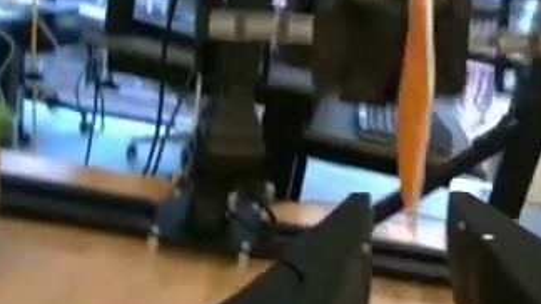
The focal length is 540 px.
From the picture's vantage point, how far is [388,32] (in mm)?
231

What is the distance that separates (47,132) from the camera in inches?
106.16

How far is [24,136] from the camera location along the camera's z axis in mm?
2585

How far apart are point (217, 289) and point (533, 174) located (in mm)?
403

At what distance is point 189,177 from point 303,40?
17.06 inches

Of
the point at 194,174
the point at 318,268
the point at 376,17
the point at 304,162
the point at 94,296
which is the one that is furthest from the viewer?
the point at 304,162

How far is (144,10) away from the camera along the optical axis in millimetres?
1090

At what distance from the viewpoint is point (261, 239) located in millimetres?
695

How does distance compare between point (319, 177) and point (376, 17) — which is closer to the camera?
point (376, 17)

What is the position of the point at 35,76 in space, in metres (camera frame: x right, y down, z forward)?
(-0.898, -0.300, 2.269)

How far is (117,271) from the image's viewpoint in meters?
0.632

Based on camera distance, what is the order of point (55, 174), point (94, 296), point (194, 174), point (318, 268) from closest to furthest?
point (318, 268) → point (94, 296) → point (194, 174) → point (55, 174)

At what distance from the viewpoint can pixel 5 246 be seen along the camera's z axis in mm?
646

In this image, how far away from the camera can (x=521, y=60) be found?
26.4 cm

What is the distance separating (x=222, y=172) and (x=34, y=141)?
2.176 metres

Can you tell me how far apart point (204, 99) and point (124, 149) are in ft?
7.164

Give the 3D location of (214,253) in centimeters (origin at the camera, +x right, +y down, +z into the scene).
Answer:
(-6.5, 12.3, 69.2)

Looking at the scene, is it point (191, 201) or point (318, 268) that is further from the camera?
point (191, 201)

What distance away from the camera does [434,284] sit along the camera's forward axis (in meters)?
0.704

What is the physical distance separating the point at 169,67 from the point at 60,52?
1.600m

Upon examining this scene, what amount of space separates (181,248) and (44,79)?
73.94 inches

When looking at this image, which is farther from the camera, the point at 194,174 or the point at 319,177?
the point at 319,177

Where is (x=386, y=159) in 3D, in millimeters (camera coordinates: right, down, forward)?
(214, 14, 976)
